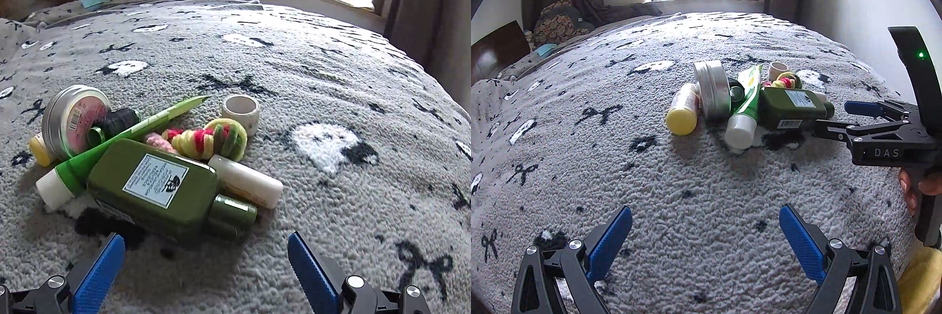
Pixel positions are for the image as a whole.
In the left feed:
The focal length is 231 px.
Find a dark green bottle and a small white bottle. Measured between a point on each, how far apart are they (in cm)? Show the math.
Dark green bottle: pixel (153, 186), depth ≈ 13.1 cm
Small white bottle: pixel (246, 181), depth ≈ 14.7 cm
Gap in the image plane ≈ 5.7 cm
Depth gap = 14.7 - 13.1 = 1.6 cm
Distance = √(gap in the image plane² + depth gap²) = √(5.7² + 1.6²) = 5.9 cm
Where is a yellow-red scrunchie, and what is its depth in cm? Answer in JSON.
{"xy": [208, 139], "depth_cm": 15.9}
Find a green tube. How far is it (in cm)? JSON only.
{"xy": [78, 168], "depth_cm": 14.7}
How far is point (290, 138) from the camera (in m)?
0.199
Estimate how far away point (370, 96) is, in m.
0.264
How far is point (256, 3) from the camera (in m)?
0.723
